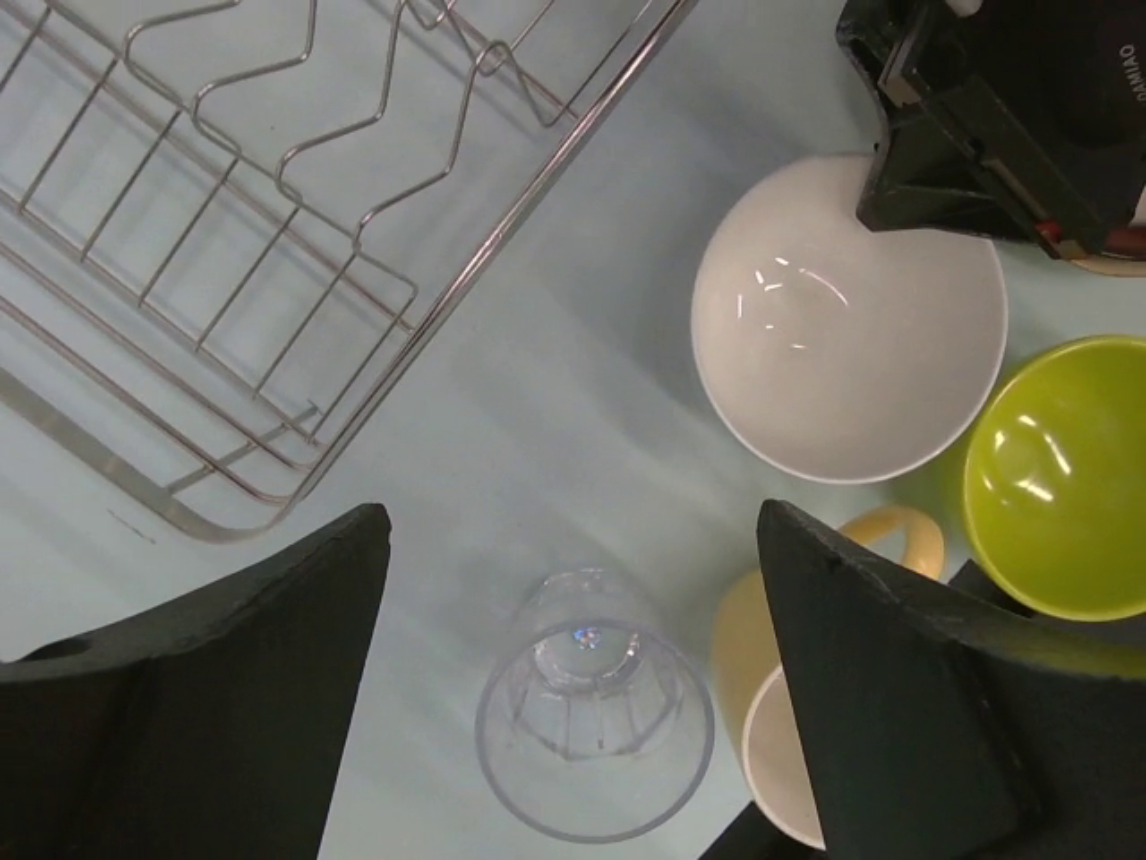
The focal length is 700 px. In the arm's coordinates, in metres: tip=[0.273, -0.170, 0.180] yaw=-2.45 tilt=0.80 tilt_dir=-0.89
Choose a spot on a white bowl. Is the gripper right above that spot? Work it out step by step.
White bowl: at (849, 344)
Going straight down, the gripper lands at: (570, 433)
Offset right in the image ≈ 0.117 m
Offset up in the image ≈ 0.037 m
Image right, in the arm's axes = (cos(yaw), sin(yaw)) = (cos(-2.45), sin(-2.45)) = (-0.770, -0.638)
Image up, in the arm's axes = (-sin(yaw), cos(yaw)) = (0.638, -0.770)
Move = offset right × image right + offset up × image up = 0.117 × (-0.770, -0.638) + 0.037 × (0.638, -0.770) = (-0.066, -0.103) m
Target = tip + move = (0.273, -0.170) + (-0.066, -0.103) = (0.207, -0.273) m
Length of the move = √((-0.066)² + (-0.103)²) = 0.122 m
Lined up (within 0.02 m)? 0.122 ≥ 0.02, so no
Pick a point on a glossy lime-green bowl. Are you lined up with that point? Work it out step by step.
Glossy lime-green bowl: at (1057, 455)
Going straight down, the gripper lands at: (570, 433)
Offset right in the image ≈ 0.212 m
Offset up in the image ≈ -0.012 m
Image right, in the arm's axes = (cos(yaw), sin(yaw)) = (cos(-2.45), sin(-2.45)) = (-0.770, -0.638)
Image up, in the arm's axes = (-sin(yaw), cos(yaw)) = (0.638, -0.770)
Move = offset right × image right + offset up × image up = 0.212 × (-0.770, -0.638) + (-0.012) × (0.638, -0.770) = (-0.171, -0.126) m
Target = tip + move = (0.273, -0.170) + (-0.171, -0.126) = (0.102, -0.296) m
Length of the move = √((-0.171)² + (-0.126)²) = 0.212 m
Lined up (within 0.02 m)? 0.212 ≥ 0.02, so no
